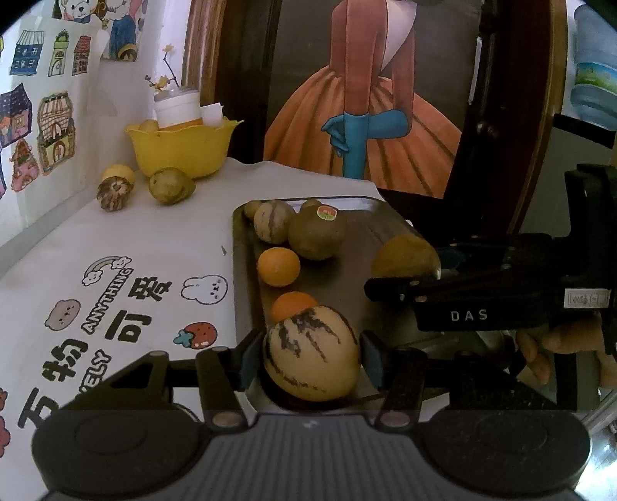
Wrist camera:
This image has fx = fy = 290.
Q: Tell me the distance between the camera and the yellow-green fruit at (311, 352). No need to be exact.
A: Maybe 13 centimeters.
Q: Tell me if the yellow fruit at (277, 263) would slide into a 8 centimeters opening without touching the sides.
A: Yes
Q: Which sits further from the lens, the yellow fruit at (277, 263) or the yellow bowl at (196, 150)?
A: The yellow bowl is deeper.
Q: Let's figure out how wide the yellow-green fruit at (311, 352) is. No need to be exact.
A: Around 5 centimeters, I'd say.
